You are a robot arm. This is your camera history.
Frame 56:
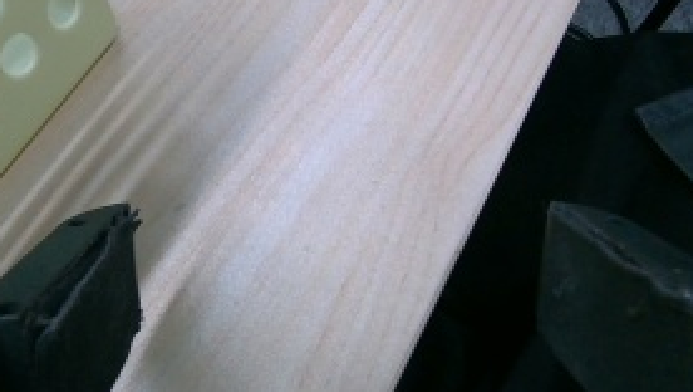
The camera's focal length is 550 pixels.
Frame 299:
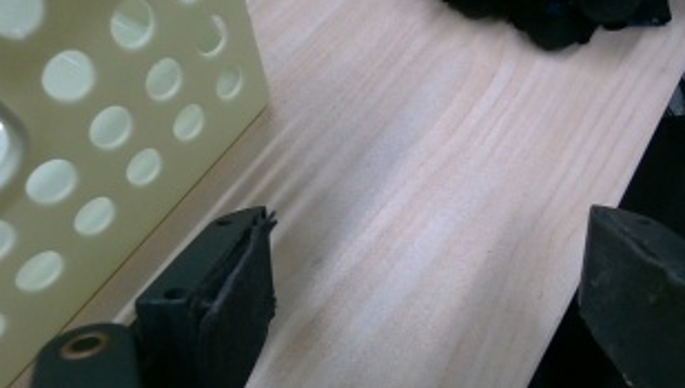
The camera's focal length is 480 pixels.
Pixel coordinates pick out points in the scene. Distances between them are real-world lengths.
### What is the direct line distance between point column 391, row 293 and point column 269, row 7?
About 113 mm apart.

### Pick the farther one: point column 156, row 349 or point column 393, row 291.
Probably point column 393, row 291.

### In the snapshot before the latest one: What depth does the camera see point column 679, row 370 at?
Roughly 66 mm.

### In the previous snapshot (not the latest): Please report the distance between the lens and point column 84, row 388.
71 mm or so.

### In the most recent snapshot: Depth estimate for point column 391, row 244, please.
Roughly 126 mm.

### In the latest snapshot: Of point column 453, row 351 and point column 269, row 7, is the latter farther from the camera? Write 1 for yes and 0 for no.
1

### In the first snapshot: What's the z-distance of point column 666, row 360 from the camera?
Approximately 68 mm.

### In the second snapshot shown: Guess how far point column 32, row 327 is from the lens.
Looks like 112 mm.

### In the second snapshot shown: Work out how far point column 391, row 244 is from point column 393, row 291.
I'd say 13 mm.

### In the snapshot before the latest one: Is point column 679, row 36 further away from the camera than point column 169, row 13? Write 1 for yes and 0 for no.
1

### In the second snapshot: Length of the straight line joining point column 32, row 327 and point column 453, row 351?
My estimate is 95 mm.

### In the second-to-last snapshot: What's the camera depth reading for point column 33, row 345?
The depth is 59 mm.

